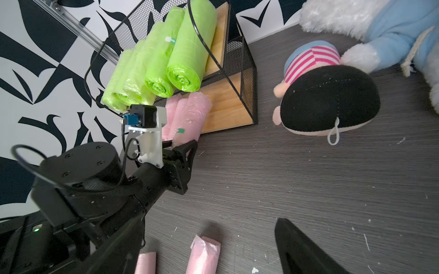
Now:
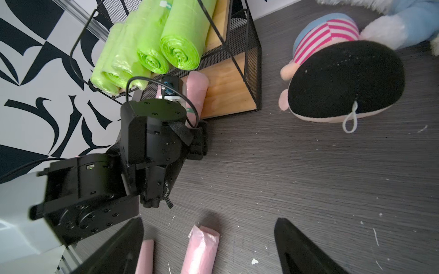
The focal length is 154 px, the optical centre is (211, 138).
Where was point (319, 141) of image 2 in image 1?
[311, 152]
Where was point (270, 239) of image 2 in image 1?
[269, 247]
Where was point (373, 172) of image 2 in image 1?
[360, 181]
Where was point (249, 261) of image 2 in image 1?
[249, 270]
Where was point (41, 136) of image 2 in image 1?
[49, 151]
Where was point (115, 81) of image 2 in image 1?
[124, 101]
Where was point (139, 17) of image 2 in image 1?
[147, 46]
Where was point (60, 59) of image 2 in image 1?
[71, 79]
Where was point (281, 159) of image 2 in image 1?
[277, 170]
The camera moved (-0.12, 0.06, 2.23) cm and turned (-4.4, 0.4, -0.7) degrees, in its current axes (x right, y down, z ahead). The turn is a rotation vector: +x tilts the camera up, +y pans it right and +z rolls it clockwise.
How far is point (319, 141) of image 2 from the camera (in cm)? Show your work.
In image 1: (311, 152)
Lens distortion: small
Without the rotation = (311, 152) rotated by (4.4, -0.4, 0.7) degrees = (309, 141)
Disparity in x = 309 - 319 = -10 px
Pixels from centre = 309 - 211 = 98 px
Depth = (focal length * move right - pixels from centre * move ahead) / disparity = (154 * (-0.12) - 98 * 2.23) / (-10) = (-18.48 - 218.54) / (-10) = -237.02 / (-10) = 23.7 cm
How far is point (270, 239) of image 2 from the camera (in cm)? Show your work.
In image 1: (269, 247)
Lens distortion: small, but non-square pixels can throw off triangulation
Estimated depth: about 23.1 cm
